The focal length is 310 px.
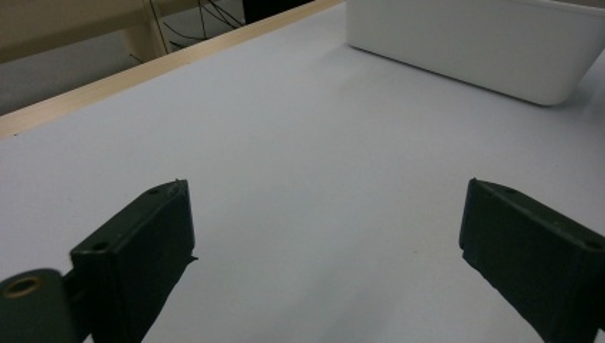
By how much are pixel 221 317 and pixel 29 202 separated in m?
0.192

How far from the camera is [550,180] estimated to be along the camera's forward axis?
0.828 ft

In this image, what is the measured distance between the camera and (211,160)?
0.276 meters

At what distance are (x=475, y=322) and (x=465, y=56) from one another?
0.896ft

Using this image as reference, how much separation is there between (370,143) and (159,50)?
66.66 inches

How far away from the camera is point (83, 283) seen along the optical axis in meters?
0.062

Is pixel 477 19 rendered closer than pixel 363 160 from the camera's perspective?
No

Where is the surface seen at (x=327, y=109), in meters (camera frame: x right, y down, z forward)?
(0.026, -0.067, 0.330)

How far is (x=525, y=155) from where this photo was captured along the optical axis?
0.275 meters

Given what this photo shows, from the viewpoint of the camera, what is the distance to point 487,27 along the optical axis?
0.304 m

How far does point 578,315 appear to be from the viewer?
0.063 metres

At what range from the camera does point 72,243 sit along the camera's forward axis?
0.217 m

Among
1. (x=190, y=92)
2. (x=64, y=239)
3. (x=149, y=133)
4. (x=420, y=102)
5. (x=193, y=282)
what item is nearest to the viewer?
(x=193, y=282)

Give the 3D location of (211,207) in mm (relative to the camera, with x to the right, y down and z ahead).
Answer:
(-70, 28, 238)

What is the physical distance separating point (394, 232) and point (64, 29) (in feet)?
5.308

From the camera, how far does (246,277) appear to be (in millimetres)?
198

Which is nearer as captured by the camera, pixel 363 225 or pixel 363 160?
pixel 363 225
